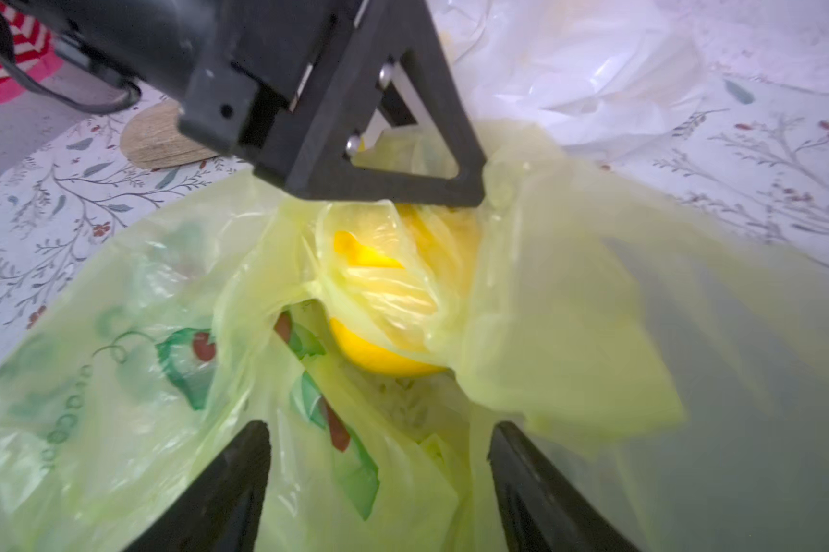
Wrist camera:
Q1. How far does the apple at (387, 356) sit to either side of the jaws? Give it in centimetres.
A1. right by 0.2

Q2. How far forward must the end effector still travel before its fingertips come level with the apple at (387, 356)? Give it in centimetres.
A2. 3.7

